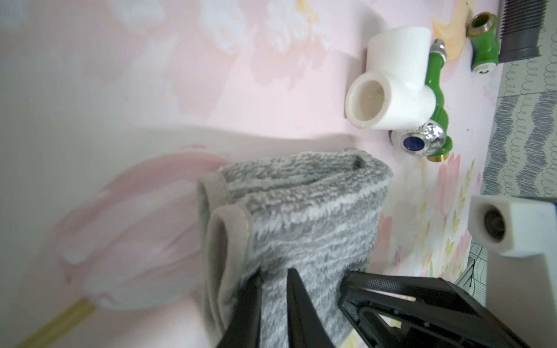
Relative to the gripper, how far over to the left or right is the green fitting at (482, 27)? Reply in plain English. Answer: It's 26.6 cm to the right.
In the wrist-mounted camera's picture, how far above or below the tool's aim does the green fitting at (482, 27) appear? Reply in plain English. Answer: Roughly 12.8 cm up.
Please report the distance between the lens and the green fitting at (482, 27). Reply in plain English. Answer: About 24.9 cm.
